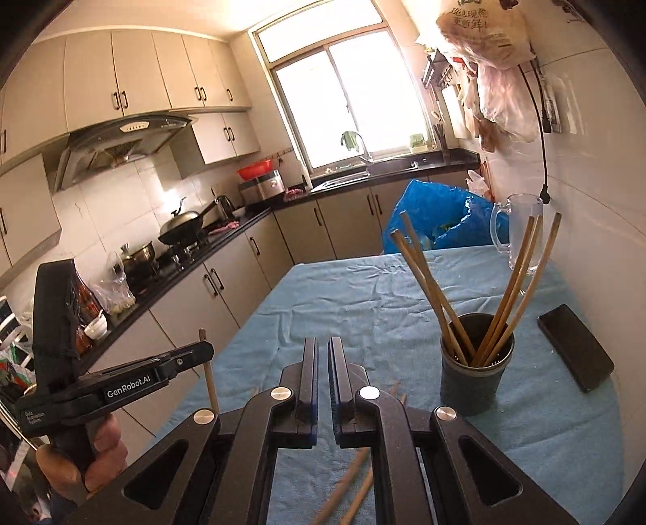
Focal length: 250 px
- Can you tell me whether the spot at pixel (256, 137) or the spot at pixel (391, 91) is closer to the camera?
- The spot at pixel (391, 91).
- For my depth test, please say which of the spot at pixel (416, 383) and the spot at pixel (293, 143) is the farther object.
- The spot at pixel (293, 143).
- I'd like the distance from the camera to the spot at pixel (436, 100).
- Approximately 1.3 metres.
- How far does the camera sit from the spot at pixel (507, 309)?
- Approximately 0.2 metres.
